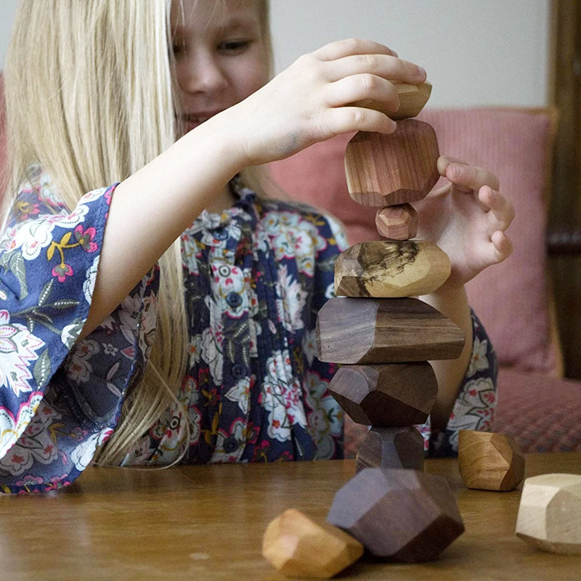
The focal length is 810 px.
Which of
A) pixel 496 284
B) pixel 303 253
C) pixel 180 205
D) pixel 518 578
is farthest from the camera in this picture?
pixel 496 284

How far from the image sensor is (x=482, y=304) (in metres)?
1.53

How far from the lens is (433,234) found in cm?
69

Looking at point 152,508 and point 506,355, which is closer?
point 152,508

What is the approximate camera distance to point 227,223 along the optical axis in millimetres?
912

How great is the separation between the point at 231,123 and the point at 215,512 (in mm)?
260

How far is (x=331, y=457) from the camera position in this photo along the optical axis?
92cm

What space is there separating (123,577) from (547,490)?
0.20 m

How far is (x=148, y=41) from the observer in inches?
30.9

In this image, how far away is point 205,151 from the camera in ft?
1.85

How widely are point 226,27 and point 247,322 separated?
0.99 ft

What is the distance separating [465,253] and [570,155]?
4.81 ft

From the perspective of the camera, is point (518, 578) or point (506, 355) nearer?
point (518, 578)

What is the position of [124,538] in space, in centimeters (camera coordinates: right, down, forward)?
(-8, 12, 40)

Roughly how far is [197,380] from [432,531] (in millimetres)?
490

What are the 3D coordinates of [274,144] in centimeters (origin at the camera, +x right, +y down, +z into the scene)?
(-1, -10, 54)

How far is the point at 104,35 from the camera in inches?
32.0

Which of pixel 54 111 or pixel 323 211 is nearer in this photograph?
pixel 54 111

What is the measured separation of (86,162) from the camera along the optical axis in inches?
31.5

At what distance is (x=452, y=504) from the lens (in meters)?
0.37

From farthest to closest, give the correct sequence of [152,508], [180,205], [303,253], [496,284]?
[496,284], [303,253], [180,205], [152,508]

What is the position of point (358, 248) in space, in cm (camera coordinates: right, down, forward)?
(4, -3, 50)

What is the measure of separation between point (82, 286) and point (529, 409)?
0.77 meters
